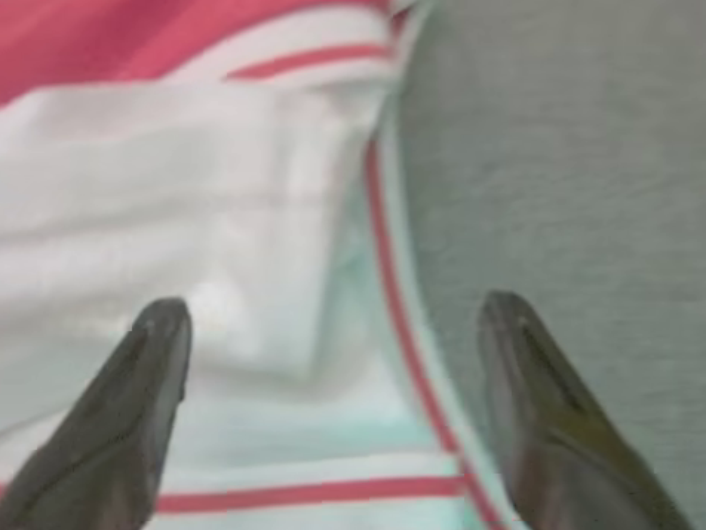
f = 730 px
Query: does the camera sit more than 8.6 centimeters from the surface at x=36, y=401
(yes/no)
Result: yes
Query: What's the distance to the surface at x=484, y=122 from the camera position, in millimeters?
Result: about 182 millimeters
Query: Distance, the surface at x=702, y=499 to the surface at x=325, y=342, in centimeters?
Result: about 8.9 centimeters
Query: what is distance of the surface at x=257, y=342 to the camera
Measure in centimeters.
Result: about 14.7 centimeters
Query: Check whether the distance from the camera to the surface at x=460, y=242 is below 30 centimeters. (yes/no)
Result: yes
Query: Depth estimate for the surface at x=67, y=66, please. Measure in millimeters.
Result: about 169 millimeters
